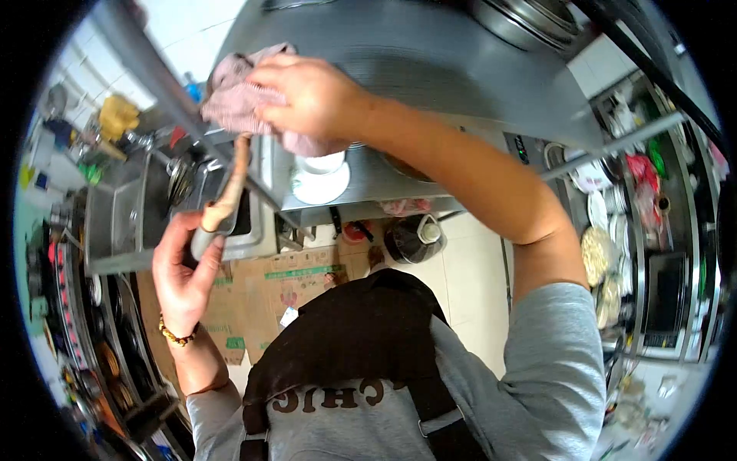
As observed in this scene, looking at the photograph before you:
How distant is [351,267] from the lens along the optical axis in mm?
1391

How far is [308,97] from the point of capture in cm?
16.0

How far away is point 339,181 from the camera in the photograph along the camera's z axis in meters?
0.590

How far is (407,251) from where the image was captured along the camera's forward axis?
113.2cm

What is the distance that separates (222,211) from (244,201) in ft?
1.839

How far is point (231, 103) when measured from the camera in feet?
0.558

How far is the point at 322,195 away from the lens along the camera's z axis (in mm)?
585

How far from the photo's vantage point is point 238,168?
0.140m

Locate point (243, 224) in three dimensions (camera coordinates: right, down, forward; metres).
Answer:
(-0.390, -0.026, 0.617)

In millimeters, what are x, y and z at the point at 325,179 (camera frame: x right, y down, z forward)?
(-128, -139, 588)

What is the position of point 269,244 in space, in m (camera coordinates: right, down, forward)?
(-0.295, 0.031, 0.614)

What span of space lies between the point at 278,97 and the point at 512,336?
29.6cm

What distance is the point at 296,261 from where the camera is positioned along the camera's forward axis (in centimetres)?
132.2

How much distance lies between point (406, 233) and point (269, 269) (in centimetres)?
83.0

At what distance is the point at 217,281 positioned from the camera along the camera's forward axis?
48.52 inches
